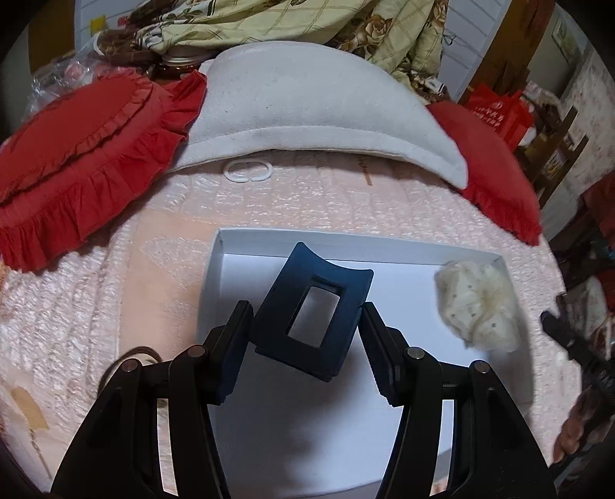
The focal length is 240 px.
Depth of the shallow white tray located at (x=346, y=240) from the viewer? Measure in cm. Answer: about 18.8 cm
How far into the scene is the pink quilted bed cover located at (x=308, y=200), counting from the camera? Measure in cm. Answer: about 23.9 cm
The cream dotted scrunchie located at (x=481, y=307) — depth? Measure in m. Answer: about 0.181 m
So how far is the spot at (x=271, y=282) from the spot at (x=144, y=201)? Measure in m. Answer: about 0.137 m
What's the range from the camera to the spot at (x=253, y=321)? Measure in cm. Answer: about 10.6 cm
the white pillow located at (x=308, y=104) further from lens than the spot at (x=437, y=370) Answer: yep
